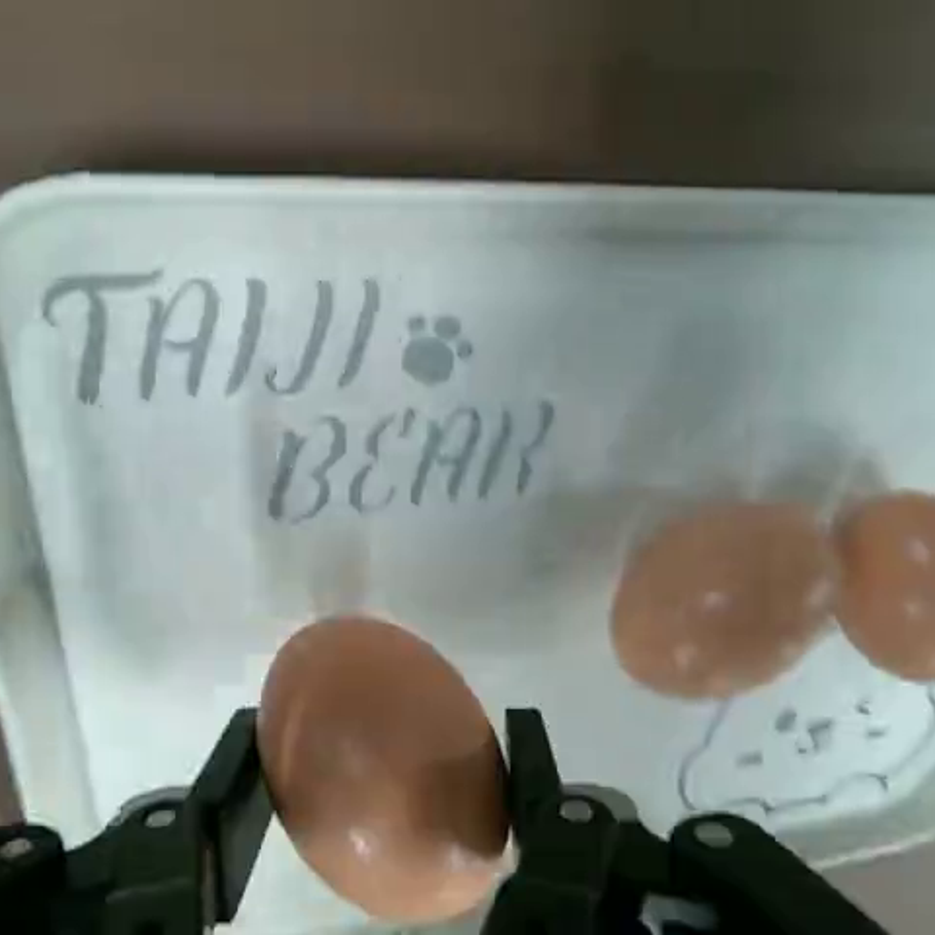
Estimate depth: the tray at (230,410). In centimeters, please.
16

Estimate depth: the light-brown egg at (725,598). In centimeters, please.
17

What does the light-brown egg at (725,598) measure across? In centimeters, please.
5

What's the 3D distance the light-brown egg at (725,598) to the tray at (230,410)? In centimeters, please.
12

